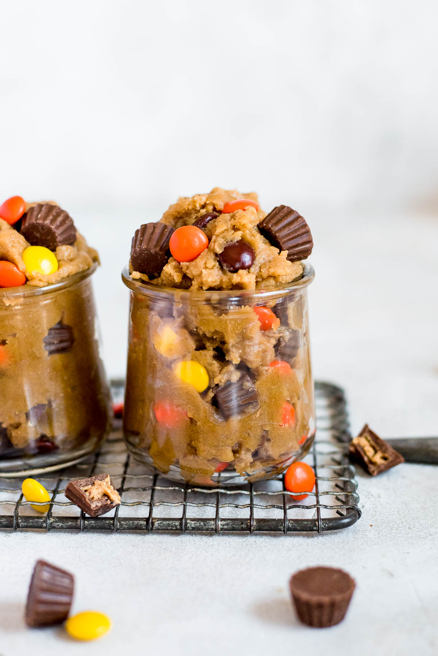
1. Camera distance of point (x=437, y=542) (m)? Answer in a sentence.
It's about 0.35 m away.
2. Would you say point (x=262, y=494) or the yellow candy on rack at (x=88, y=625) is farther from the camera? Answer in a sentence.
Point (x=262, y=494) is the more distant one.
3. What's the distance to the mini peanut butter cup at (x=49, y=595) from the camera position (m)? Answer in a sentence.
The camera is 0.30 m from the mini peanut butter cup at (x=49, y=595).
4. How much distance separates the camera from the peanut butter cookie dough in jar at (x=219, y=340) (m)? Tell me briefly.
0.35 m from the camera.
